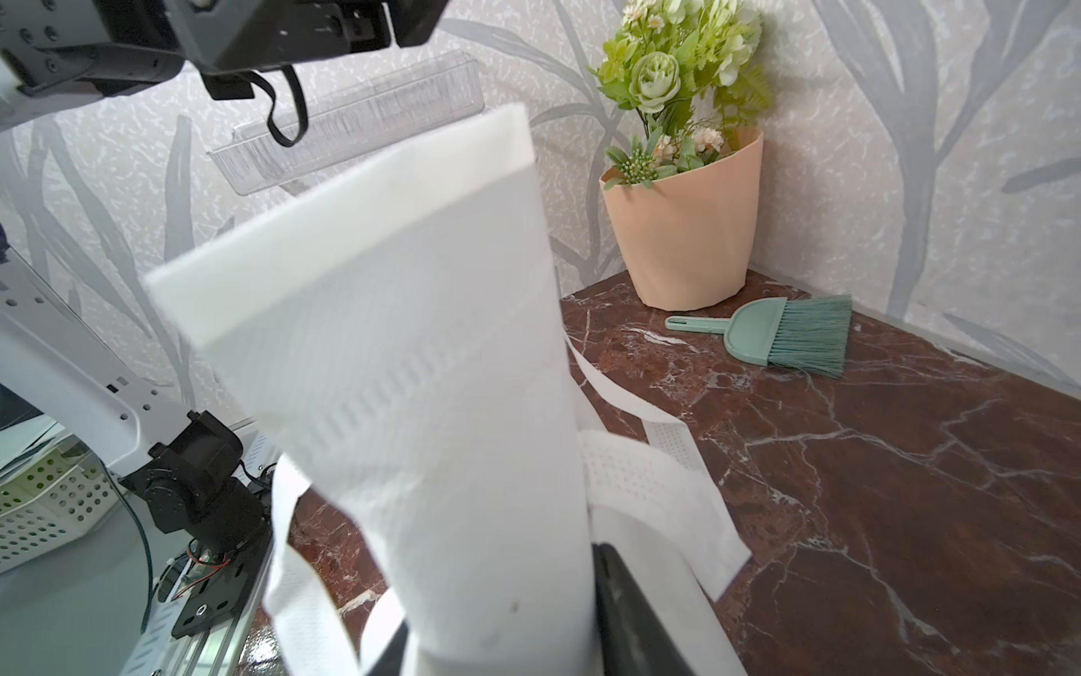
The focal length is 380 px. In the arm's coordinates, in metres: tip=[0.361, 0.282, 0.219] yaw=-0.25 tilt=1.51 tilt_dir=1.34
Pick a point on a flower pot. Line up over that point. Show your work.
Flower pot: at (681, 223)
Spot straight below the gripper: below the image
Gap right in the image ≈ 0.164 m
Gap up in the image ≈ 0.403 m
Image right, in the arm's axes = (cos(yaw), sin(yaw)) = (cos(-0.25), sin(-0.25)) = (0.969, -0.247)
Image up, in the arm's axes = (-sin(yaw), cos(yaw)) = (0.247, 0.969)
Move = gap right × image right + gap up × image up = 0.164 × (0.969, -0.247) + 0.403 × (0.247, 0.969) = (0.258, 0.350) m
Target = tip + move = (0.361, 0.282) + (0.258, 0.350) = (0.619, 0.632) m
Length of the move = √(0.258² + 0.350²) = 0.435 m
Already lined up (within 0.02 m)? 0.435 ≥ 0.02, so no
